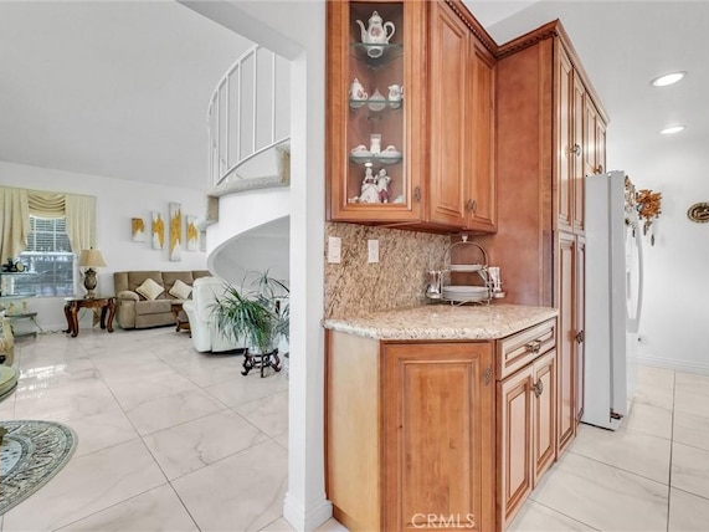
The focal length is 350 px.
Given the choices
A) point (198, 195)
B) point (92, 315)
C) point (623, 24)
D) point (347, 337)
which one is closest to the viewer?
point (347, 337)

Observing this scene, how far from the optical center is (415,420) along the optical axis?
1325 millimetres

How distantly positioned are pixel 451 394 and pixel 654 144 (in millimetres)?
4264

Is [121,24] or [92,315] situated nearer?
[121,24]

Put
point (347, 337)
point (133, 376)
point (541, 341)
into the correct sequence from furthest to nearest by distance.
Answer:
point (133, 376), point (541, 341), point (347, 337)

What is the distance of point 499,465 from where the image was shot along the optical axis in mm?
1342

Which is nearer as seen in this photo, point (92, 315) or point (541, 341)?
point (541, 341)

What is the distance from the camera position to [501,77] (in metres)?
2.15

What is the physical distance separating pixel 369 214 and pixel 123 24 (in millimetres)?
2383

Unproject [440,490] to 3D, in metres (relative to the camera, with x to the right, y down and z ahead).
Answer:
(0.32, 0.84, 1.33)

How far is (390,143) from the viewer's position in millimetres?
1663

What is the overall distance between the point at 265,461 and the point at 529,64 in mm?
2728

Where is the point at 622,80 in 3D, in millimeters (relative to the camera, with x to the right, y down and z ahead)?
(1955, -1356, 2615)

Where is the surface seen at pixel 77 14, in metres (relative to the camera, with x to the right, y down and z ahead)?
(-1.85, -1.68, 2.32)

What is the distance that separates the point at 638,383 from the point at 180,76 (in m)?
5.09

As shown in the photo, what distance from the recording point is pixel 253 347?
11.8 ft

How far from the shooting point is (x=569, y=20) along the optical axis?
2.02 metres

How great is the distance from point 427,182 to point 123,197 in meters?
6.68

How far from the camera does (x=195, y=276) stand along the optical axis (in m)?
6.96

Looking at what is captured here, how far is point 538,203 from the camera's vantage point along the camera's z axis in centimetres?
201

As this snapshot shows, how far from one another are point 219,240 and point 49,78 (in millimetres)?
2376

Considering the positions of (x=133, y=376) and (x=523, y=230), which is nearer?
(x=523, y=230)

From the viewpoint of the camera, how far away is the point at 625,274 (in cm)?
240
